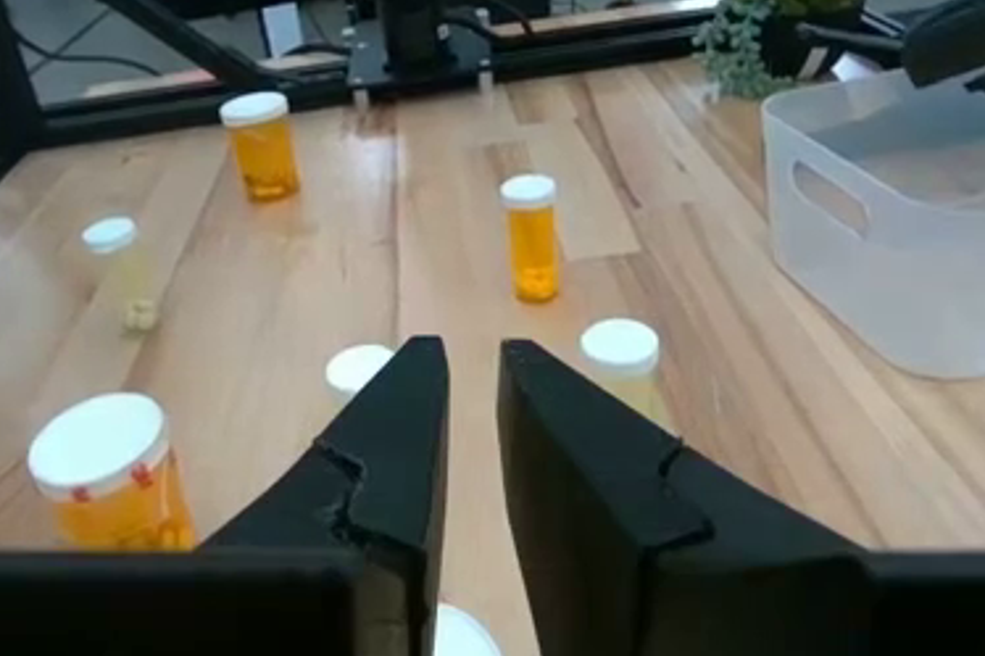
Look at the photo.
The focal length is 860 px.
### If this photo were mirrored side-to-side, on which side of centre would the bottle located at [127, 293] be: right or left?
right

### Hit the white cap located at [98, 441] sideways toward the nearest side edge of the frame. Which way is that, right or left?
left

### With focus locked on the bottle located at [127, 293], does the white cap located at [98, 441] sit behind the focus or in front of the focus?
in front of the focus

